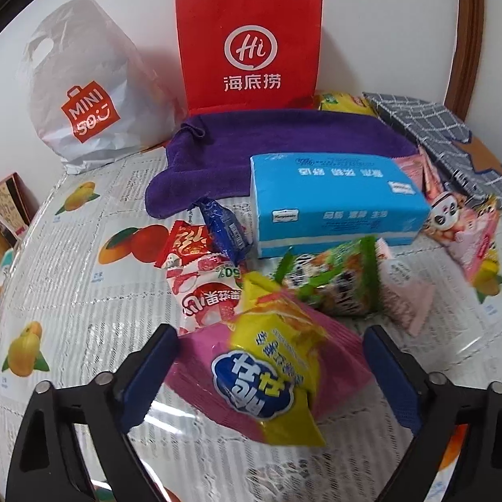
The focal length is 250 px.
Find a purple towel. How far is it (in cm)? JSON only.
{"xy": [275, 137], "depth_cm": 36.1}
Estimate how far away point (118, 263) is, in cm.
20.9
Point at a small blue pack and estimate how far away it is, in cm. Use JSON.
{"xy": [223, 229], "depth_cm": 17.5}
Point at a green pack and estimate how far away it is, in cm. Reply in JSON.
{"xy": [335, 282], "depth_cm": 14.1}
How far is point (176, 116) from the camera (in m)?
0.37
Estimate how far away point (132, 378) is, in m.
0.07
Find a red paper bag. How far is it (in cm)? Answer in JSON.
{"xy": [251, 49], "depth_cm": 28.5}
